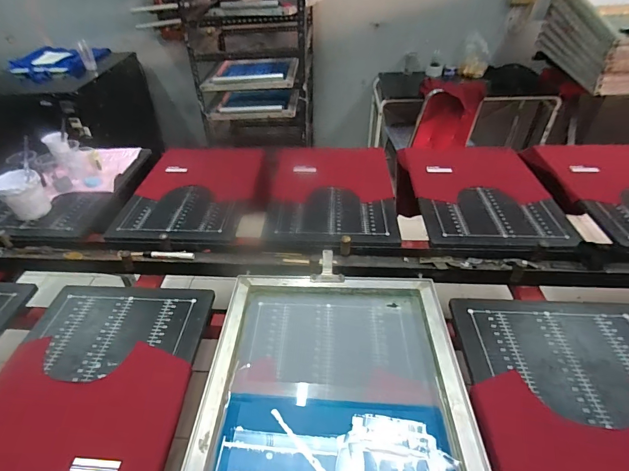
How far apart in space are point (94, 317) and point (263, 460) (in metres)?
0.52

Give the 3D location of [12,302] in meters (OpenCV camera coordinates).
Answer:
(-0.741, 0.166, 0.830)

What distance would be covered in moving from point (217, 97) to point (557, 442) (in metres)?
2.10

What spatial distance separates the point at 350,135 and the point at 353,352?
2014mm

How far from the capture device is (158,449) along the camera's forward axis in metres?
0.58

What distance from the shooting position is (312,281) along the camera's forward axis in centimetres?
84.8

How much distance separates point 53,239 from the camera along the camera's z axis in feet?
3.30

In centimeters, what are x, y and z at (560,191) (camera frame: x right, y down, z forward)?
(78.8, -13.6, 124.6)

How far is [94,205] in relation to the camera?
115.6cm

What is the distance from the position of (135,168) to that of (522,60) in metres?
2.10

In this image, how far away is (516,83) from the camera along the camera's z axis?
2209mm

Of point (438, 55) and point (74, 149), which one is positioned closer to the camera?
point (74, 149)

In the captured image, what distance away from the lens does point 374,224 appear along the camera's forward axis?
1059 millimetres

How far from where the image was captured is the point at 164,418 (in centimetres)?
61.6

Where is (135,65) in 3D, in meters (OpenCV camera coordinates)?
(-1.018, -0.948, 2.066)

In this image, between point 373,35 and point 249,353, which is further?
point 373,35

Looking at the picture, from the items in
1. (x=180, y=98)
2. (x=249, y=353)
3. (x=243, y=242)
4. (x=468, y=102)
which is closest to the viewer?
(x=249, y=353)

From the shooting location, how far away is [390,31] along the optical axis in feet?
7.23

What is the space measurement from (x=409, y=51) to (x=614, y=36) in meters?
0.96

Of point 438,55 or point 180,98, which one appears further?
point 180,98

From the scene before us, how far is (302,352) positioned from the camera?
72.8 centimetres

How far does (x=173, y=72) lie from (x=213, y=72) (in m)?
0.63

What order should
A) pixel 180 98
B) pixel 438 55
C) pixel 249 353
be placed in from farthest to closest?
pixel 180 98 > pixel 438 55 > pixel 249 353
